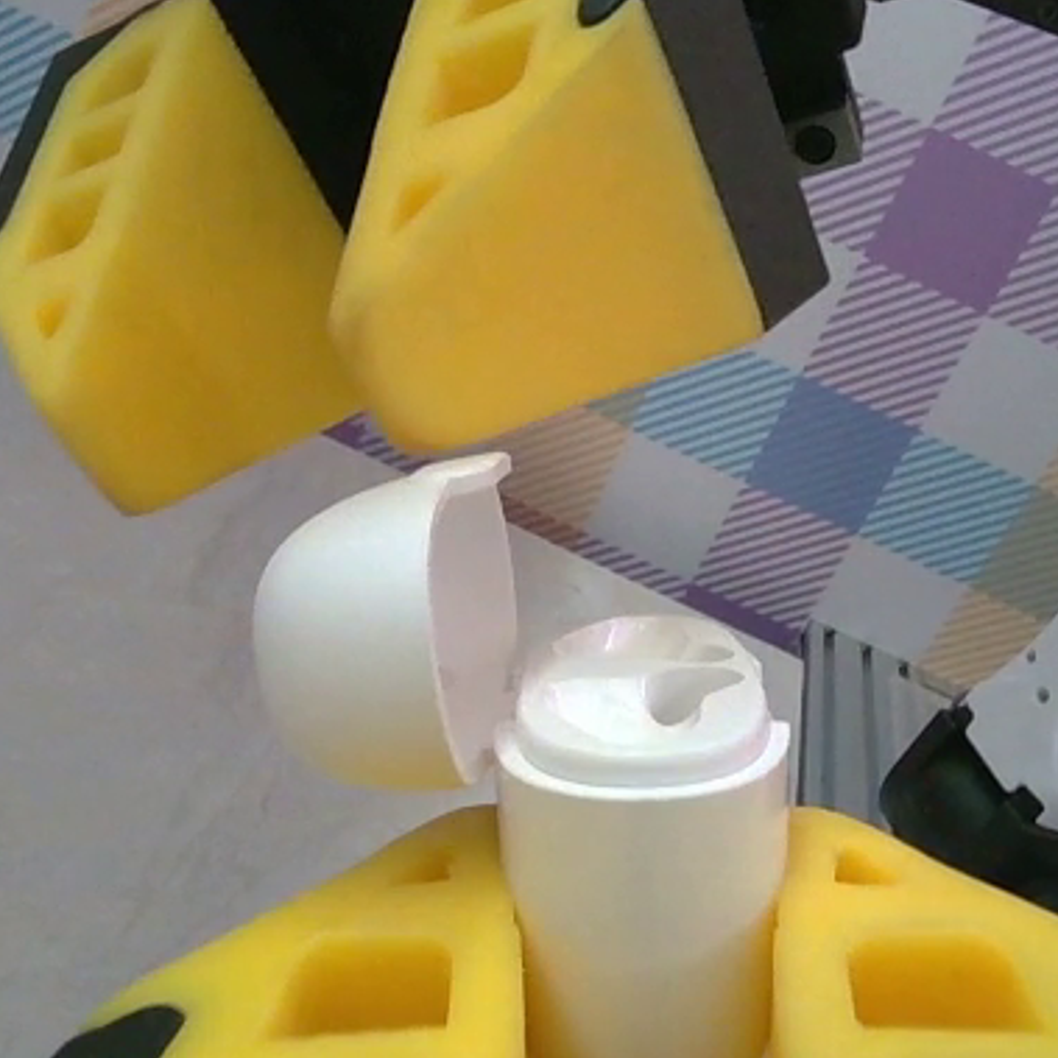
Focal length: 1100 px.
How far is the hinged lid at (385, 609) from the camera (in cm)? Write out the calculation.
Real size ≈ 2.0 cm
Opposite edges: (385, 487), (385, 785)
Size in pixels = 785 − 487 = 298 px
Depth = focal length × real size ÷ size in pixels = 1100 × 2.0 ÷ 298 = 7.4 cm
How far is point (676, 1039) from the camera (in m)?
0.072
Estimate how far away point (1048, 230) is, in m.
0.677
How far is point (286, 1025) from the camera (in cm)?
6.2
